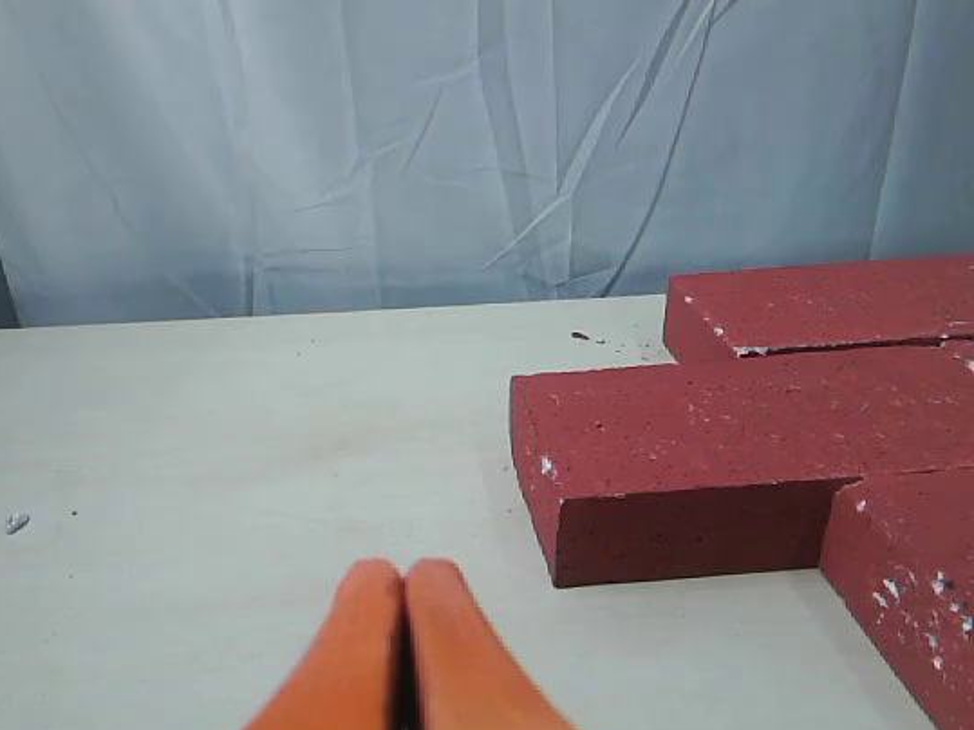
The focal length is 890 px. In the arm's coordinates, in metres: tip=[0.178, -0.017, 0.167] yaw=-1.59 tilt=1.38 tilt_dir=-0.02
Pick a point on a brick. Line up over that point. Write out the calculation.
Brick: pixel (703, 474)
Going straight down, the gripper lands: below the image
Offset right in the image ~ 0.136 m
Offset up in the image ~ 0.234 m
Image right, in the arm's axes = (cos(yaw), sin(yaw)) = (cos(-1.59), sin(-1.59)) = (-0.019, -1.000)
Image up, in the arm's axes = (-sin(yaw), cos(yaw)) = (1.000, -0.019)
Move = offset right * image right + offset up * image up = 0.136 * (-0.019, -1.000) + 0.234 * (1.000, -0.019) = (0.231, -0.140) m
New position = tip + move = (0.178, -0.017) + (0.231, -0.140) = (0.409, -0.157) m
Length of the move = sqrt(0.231**2 + (-0.140)**2) = 0.270 m
Already lined up (within 0.02 m)? 0.270 >= 0.02, so no
